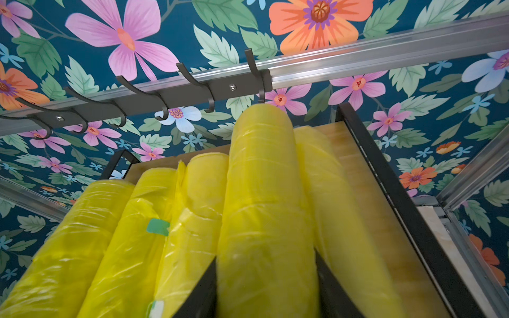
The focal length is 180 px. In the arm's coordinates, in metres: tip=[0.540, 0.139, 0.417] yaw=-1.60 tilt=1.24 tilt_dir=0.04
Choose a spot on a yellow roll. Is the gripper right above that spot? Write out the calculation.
Yellow roll: pixel (53, 263)
Going straight down, the gripper lands at: (263, 256)
Gap right in the picture ≈ -0.140 m
Gap up in the picture ≈ 0.003 m
Picture right, in the arm's axes = (cos(yaw), sin(yaw)) = (cos(-1.60), sin(-1.60)) = (-0.029, -1.000)
Picture up, in the arm's axes = (-sin(yaw), cos(yaw)) = (1.000, -0.029)
Move = gap right * picture right + gap up * picture up = -0.140 * (-0.029, -1.000) + 0.003 * (1.000, -0.029) = (0.007, 0.140) m
Target = tip + move = (0.540, 0.139) + (0.007, 0.140) = (0.547, 0.279) m
Distance to move = sqrt(0.007^2 + 0.140^2) = 0.140 m
Lined up (within 0.02 m)? 0.140 >= 0.02, so no
